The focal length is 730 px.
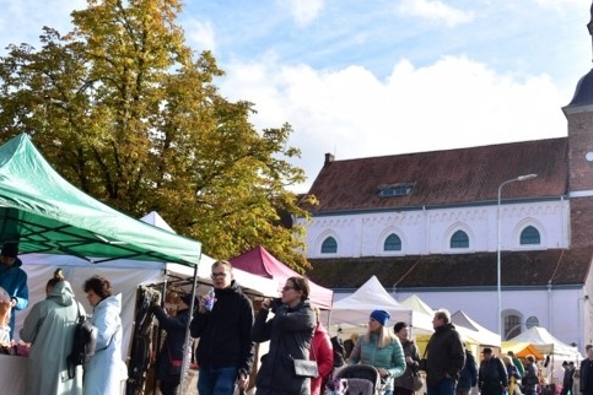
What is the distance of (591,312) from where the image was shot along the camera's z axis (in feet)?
127

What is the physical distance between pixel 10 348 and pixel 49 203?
1.52 meters

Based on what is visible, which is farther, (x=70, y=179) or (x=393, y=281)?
(x=393, y=281)

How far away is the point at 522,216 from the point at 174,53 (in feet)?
98.0

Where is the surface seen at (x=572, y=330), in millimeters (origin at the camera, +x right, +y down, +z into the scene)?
(14176, 6827, 37644)

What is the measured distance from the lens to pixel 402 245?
47.7 meters

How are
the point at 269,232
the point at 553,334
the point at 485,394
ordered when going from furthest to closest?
1. the point at 553,334
2. the point at 269,232
3. the point at 485,394

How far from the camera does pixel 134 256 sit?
393 inches

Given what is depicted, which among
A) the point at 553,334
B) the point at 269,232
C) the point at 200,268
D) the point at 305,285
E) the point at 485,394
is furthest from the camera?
the point at 553,334

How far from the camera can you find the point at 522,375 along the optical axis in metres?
23.7

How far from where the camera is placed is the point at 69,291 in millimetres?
7140

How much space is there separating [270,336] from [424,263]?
39.8 m

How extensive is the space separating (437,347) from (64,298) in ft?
18.1

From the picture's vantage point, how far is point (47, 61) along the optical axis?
18902 millimetres

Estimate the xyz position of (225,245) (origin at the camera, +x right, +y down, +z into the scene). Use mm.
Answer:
(-1906, 1293, 19781)

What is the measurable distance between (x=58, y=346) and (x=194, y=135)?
12536 millimetres

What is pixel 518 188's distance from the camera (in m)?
44.6

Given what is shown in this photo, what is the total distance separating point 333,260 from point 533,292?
45.3ft

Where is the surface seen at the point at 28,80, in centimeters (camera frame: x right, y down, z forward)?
(-680, -298, 1866)

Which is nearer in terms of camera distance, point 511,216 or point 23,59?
point 23,59

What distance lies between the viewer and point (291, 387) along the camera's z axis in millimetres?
6008

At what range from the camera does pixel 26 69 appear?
18831 mm

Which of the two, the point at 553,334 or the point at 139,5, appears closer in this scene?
the point at 139,5
